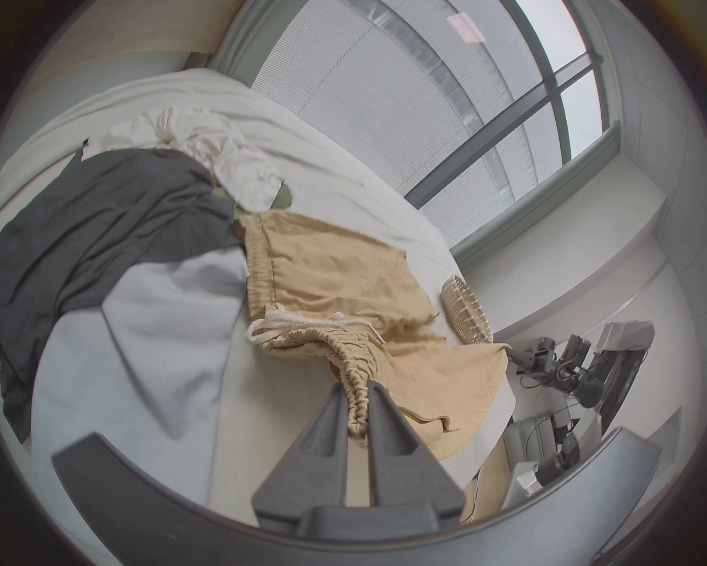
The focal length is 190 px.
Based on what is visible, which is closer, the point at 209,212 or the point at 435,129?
the point at 209,212

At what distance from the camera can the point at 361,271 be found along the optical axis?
0.340m

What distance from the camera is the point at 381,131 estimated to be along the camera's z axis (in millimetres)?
1000

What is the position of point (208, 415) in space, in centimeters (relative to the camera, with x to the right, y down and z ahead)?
(-12.0, 11.0, 11.4)

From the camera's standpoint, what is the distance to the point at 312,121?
88.4 cm

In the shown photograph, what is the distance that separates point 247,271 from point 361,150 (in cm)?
124.4

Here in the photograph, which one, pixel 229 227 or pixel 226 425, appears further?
pixel 229 227

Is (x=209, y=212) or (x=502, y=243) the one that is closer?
(x=209, y=212)

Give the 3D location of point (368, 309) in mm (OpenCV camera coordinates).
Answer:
(20, 35, 252)

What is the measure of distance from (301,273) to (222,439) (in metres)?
0.188

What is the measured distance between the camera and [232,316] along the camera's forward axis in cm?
17.3

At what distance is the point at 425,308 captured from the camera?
42.4 centimetres

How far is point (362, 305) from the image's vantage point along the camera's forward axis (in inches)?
9.81

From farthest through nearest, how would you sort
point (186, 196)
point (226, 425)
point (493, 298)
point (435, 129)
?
point (493, 298) → point (435, 129) → point (186, 196) → point (226, 425)

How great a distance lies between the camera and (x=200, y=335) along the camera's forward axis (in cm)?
13.9

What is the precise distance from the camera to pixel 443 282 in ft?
2.470

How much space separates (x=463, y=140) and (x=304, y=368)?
5.546 feet

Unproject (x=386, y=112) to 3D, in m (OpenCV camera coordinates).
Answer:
(0.203, -1.033, 0.903)

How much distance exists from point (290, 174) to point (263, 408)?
45.0 centimetres

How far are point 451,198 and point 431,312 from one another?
4.358ft

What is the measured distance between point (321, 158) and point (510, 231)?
74.42 inches

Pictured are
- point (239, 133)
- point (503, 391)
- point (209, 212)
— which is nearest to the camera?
point (209, 212)

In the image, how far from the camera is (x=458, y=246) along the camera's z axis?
5.506ft
